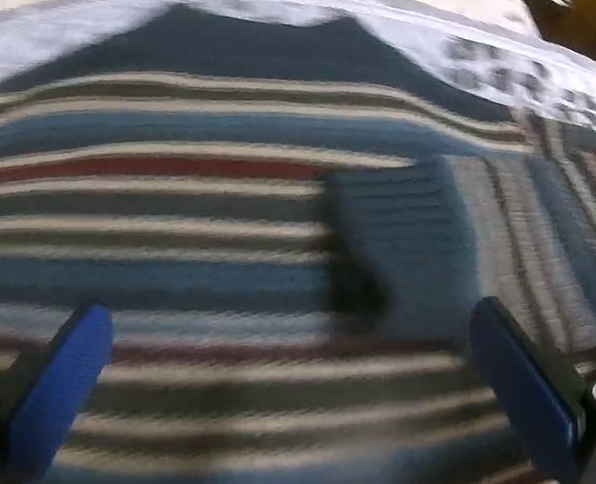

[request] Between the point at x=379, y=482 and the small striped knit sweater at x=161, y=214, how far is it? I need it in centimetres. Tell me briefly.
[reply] Straight line: 17.4cm.
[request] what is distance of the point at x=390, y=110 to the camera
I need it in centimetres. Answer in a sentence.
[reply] Its depth is about 27.5cm.
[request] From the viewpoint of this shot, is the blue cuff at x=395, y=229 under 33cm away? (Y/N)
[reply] Y.
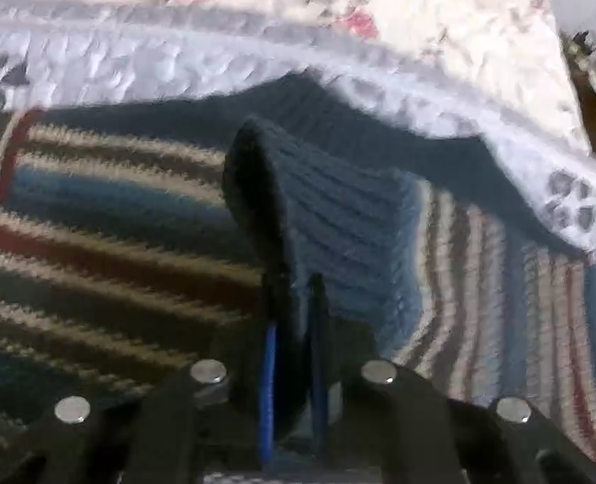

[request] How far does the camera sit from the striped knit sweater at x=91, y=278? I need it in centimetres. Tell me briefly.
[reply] 18.7cm from the camera.
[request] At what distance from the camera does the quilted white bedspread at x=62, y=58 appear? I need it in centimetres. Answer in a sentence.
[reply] Its depth is about 27.0cm.
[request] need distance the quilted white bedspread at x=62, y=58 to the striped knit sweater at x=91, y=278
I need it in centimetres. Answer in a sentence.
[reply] The distance is about 19.1cm.
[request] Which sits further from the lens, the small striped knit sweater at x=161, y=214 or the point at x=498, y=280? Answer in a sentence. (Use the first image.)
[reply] The more distant is the point at x=498, y=280.
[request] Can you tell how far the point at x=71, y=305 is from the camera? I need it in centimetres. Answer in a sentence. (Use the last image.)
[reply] Its depth is about 17.9cm.
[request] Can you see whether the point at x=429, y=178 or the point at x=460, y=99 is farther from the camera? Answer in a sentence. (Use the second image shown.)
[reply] I think the point at x=460, y=99.
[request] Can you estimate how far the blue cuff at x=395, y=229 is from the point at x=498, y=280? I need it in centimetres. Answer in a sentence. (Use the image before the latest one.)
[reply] My estimate is 8.3cm.
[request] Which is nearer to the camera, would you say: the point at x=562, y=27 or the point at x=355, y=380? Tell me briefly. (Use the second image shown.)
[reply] Should be the point at x=355, y=380.
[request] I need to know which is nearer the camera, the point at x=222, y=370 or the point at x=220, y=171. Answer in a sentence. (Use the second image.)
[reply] It's the point at x=222, y=370.
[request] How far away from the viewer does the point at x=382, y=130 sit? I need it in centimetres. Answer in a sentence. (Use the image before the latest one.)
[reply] The point at x=382, y=130 sits about 26.4cm away.
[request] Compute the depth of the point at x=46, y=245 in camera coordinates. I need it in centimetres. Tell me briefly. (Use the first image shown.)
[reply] Depth: 19.9cm.
